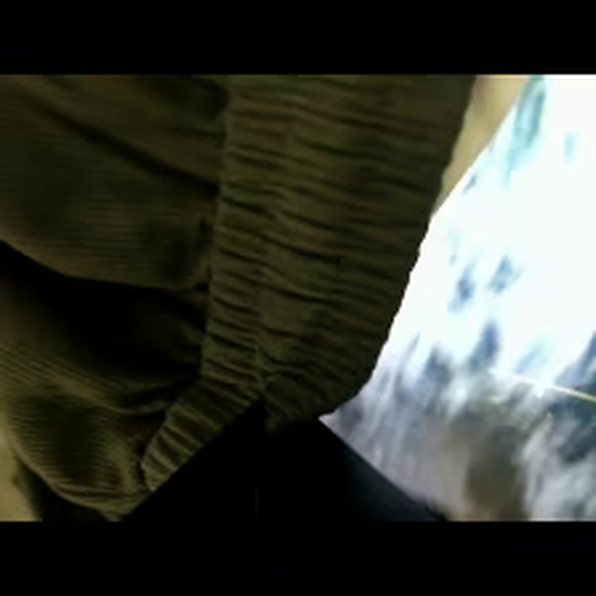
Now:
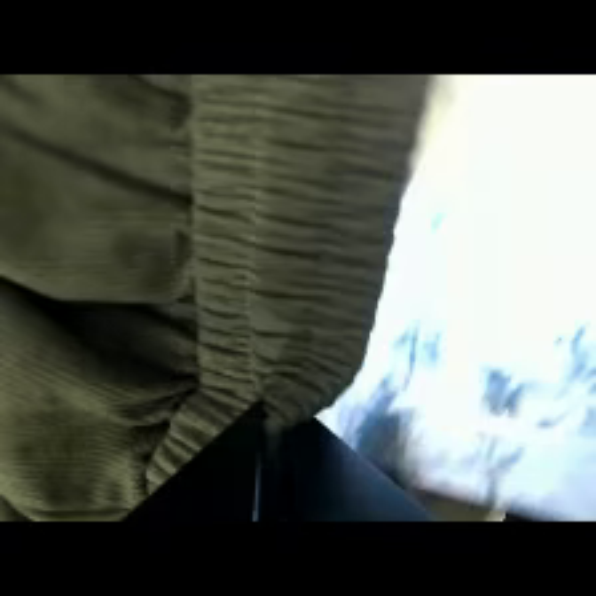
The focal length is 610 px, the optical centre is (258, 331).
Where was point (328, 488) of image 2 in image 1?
on the gripper
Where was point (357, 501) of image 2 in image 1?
on the gripper
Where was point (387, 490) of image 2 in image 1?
on the gripper
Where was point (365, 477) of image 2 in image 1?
on the gripper
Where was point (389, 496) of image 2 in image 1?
on the gripper
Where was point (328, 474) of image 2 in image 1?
on the gripper
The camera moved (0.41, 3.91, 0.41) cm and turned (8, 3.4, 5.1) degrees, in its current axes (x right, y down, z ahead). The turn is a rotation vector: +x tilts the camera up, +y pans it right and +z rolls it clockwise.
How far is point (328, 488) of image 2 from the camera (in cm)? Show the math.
Same point in image 1: it moves with the camera, so can't triangulate
Depth by eye ≈ 11.4 cm
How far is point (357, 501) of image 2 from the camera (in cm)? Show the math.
Same point in image 1: it moves with the camera, so can't triangulate
Depth by eye ≈ 10.8 cm
